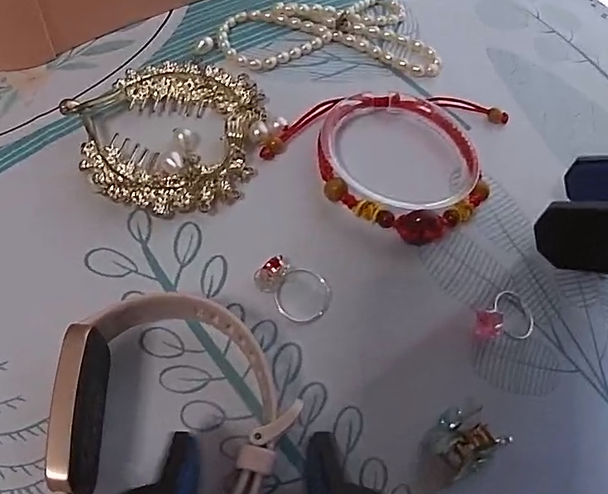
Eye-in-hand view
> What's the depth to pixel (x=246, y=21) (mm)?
217 millimetres
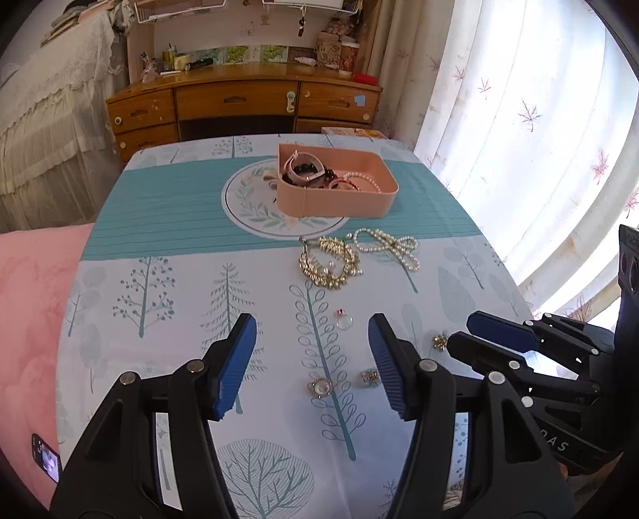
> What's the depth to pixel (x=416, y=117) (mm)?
749 millimetres
